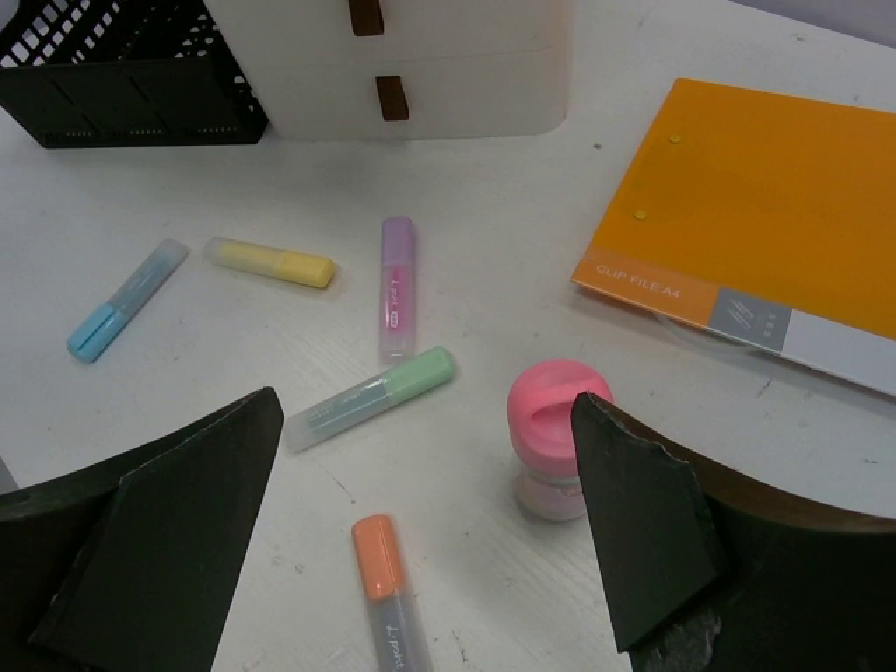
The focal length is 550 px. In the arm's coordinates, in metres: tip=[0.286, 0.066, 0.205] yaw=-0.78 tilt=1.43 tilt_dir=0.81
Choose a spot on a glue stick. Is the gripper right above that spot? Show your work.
Glue stick: at (556, 441)
Going straight down, the gripper lands at: (485, 544)
Gap right in the picture ≈ 0.038 m
Gap up in the picture ≈ 0.013 m
Picture right, in the arm's axes = (cos(yaw), sin(yaw)) = (cos(-0.78), sin(-0.78)) = (0.711, -0.703)
Picture up, in the arm's axes = (-sin(yaw), cos(yaw)) = (0.703, 0.711)
Move = gap right × picture right + gap up × picture up = 0.038 × (0.711, -0.703) + 0.013 × (0.703, 0.711) = (0.036, -0.017) m
New position = tip + move = (0.286, 0.066) + (0.036, -0.017) = (0.322, 0.049) m
Distance to move = √(0.036² + (-0.017)²) = 0.040 m
Lined up (within 0.02 m)? 0.040 ≥ 0.02, so no
